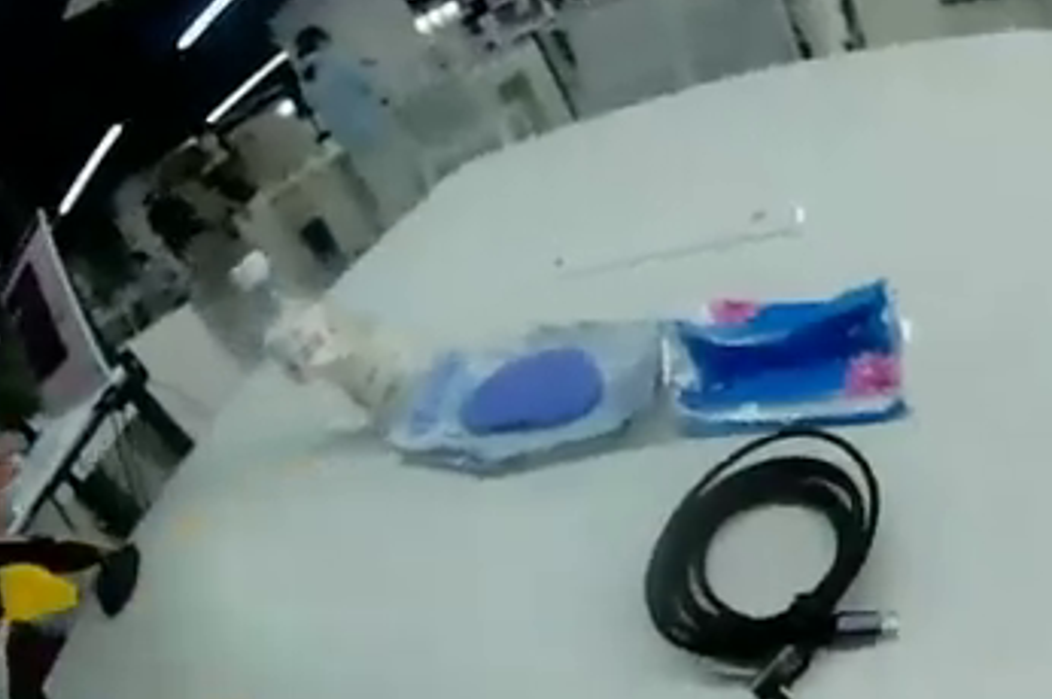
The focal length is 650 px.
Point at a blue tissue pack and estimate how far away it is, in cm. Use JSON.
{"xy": [782, 363], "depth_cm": 35.3}
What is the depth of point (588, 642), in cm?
28.7
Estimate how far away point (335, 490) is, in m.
0.479
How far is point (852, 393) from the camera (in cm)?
32.4
